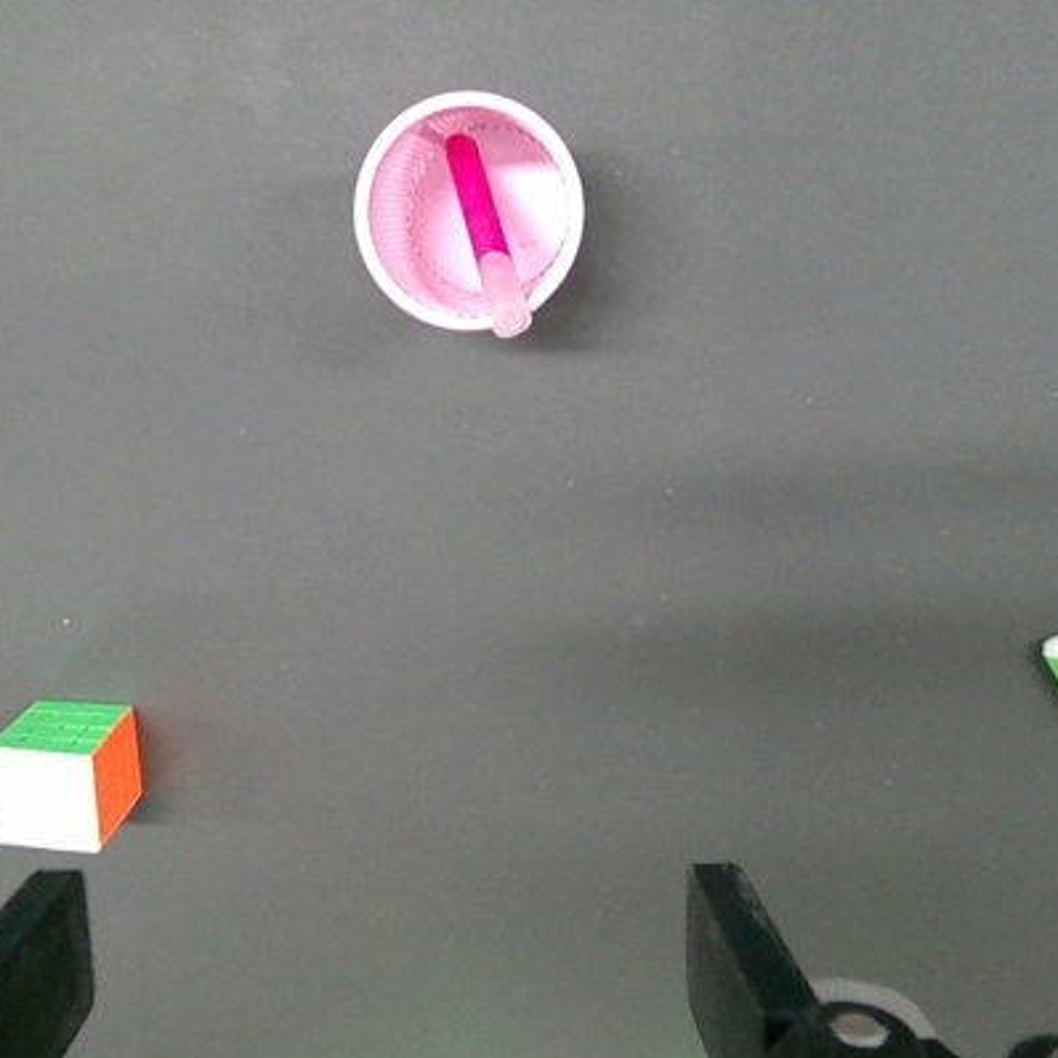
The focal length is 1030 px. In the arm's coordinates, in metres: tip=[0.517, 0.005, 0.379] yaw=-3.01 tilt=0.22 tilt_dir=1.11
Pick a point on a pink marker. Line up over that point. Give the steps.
Pink marker: pixel (506, 296)
Where the gripper would land: (526, 469)
Error right in the image ≈ -0.001 m
Error up in the image ≈ 0.090 m
Image right, in the arm's axes = (cos(yaw), sin(yaw)) = (cos(-3.01), sin(-3.01)) = (-0.991, -0.131)
Image up, in the arm's axes = (-sin(yaw), cos(yaw)) = (0.131, -0.991)
Move = error right × image right + error up × image up = -0.001 × (-0.991, -0.131) + 0.090 × (0.131, -0.991) = (0.013, -0.089) m
Goal = tip + move = (0.517, 0.005) + (0.013, -0.089) = (0.530, -0.084) m
Distance to move = √(0.013² + (-0.089)²) = 0.090 m
Lined up to begin with (within 0.02 m)? 0.090 ≥ 0.02, so no
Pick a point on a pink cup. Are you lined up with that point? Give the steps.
Pink cup: pixel (392, 182)
Where the gripper would land: (526, 469)
Error right in the image ≈ -0.052 m
Error up in the image ≈ 0.137 m
Image right, in the arm's axes = (cos(yaw), sin(yaw)) = (cos(-3.01), sin(-3.01)) = (-0.991, -0.131)
Image up, in the arm's axes = (-sin(yaw), cos(yaw)) = (0.131, -0.991)
Move = error right × image right + error up × image up = -0.052 × (-0.991, -0.131) + 0.137 × (0.131, -0.991) = (0.069, -0.129) m
Goal = tip + move = (0.517, 0.005) + (0.069, -0.129) = (0.586, -0.124) m
Distance to move = √(0.069² + (-0.129)²) = 0.146 m
Lined up (within 0.02 m)? 0.146 ≥ 0.02, so no
